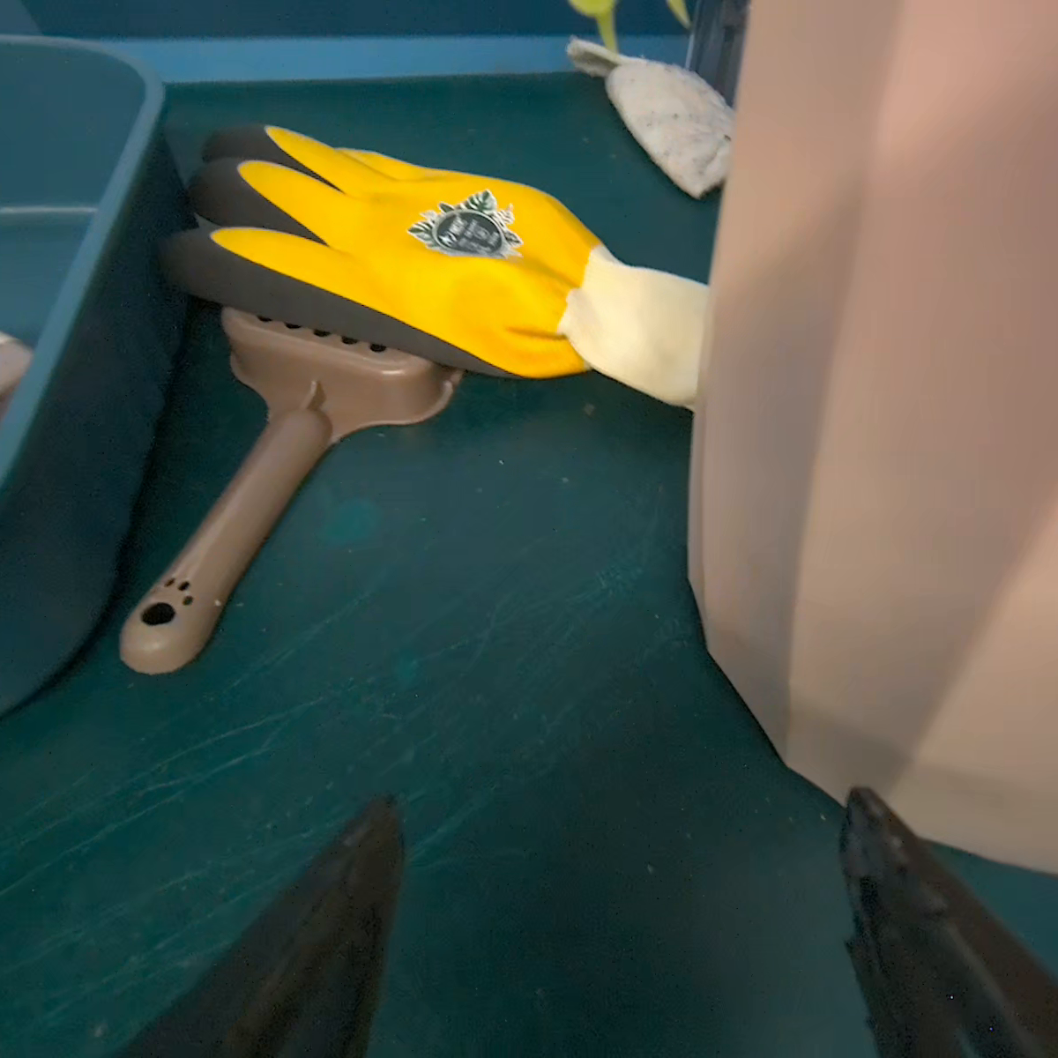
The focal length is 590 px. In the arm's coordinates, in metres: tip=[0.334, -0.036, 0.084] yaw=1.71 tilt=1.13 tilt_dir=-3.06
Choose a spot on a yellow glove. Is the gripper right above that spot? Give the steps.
Yellow glove: pixel (446, 266)
Spot straight below the gripper: (577, 901)
Offset right in the picture ≈ -0.059 m
Offset up in the picture ≈ 0.183 m
Picture right, in the arm's axes = (cos(yaw), sin(yaw)) = (cos(1.71), sin(1.71)) = (-0.139, 0.990)
Picture up, in the arm's axes = (-sin(yaw), cos(yaw)) = (-0.990, -0.139)
Move = offset right * picture right + offset up * picture up = -0.059 * (-0.139, 0.990) + 0.183 * (-0.990, -0.139) = (-0.173, -0.084) m
New position = tip + move = (0.334, -0.036) + (-0.173, -0.084) = (0.161, -0.120) m
Length of the move = sqrt((-0.173)^2 + (-0.084)^2) = 0.192 m
Lined up (within 0.02 m)? 0.192 >= 0.02, so no
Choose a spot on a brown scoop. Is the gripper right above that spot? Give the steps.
Brown scoop: pixel (335, 387)
Spot straight below the gripper: (577, 901)
Offset right in the picture ≈ -0.098 m
Offset up in the picture ≈ 0.150 m
Picture right, in the arm's axes = (cos(yaw), sin(yaw)) = (cos(1.71), sin(1.71)) = (-0.139, 0.990)
Picture up, in the arm's axes = (-sin(yaw), cos(yaw)) = (-0.990, -0.139)
Move = offset right * picture right + offset up * picture up = -0.098 * (-0.139, 0.990) + 0.150 * (-0.990, -0.139) = (-0.135, -0.118) m
New position = tip + move = (0.334, -0.036) + (-0.135, -0.118) = (0.199, -0.154) m
Length of the move = sqrt((-0.135)^2 + (-0.118)^2) = 0.179 m
Lined up (within 0.02 m)? 0.179 >= 0.02, so no
